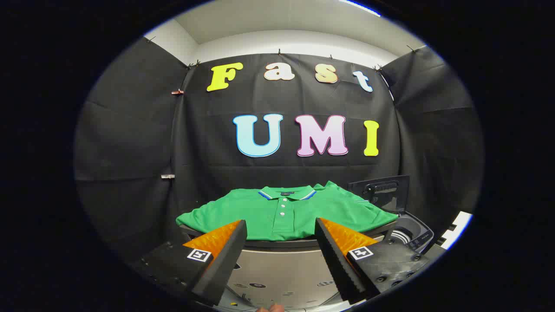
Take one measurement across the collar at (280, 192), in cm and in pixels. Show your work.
Real span ≈ 15.6 cm
Opposite edges: (259, 193), (315, 192)
Span in the image = √((315 − 259)² + (193 − 192)²) = 56 px
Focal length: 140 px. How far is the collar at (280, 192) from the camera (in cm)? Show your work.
Distance from the camera = focal length × real span ÷ span in the image = 140 × 15.6 ÷ 56 = 39.0 cm
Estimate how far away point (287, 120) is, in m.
0.90
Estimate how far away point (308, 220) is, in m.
0.22
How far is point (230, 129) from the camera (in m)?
0.89
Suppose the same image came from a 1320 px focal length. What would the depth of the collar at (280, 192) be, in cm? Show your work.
Distance from the camera = focal length × real span ÷ span in the image = 1320 × 15.6 ÷ 56 = 367.7 cm
